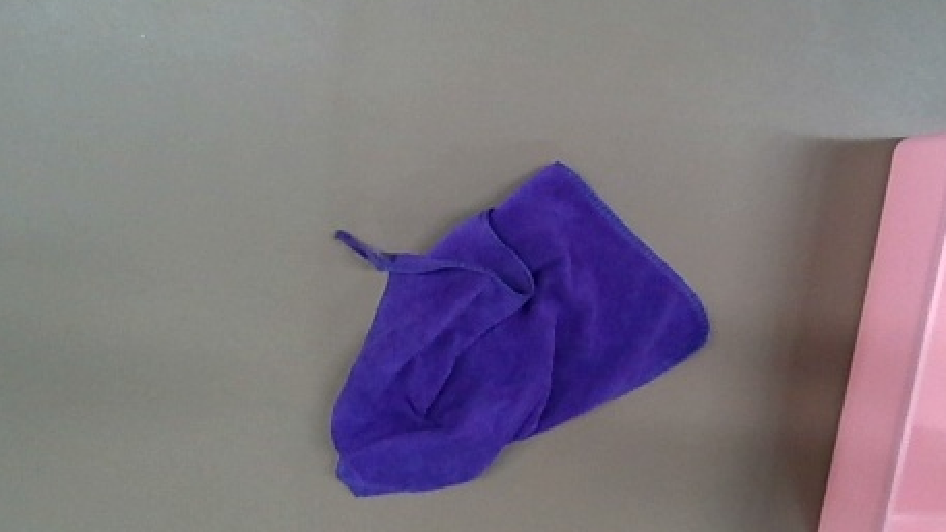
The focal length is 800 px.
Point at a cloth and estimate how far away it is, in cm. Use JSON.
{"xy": [537, 313], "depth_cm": 52.7}
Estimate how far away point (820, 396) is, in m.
0.555
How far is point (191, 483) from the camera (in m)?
0.558
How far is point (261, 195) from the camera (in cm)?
52.2
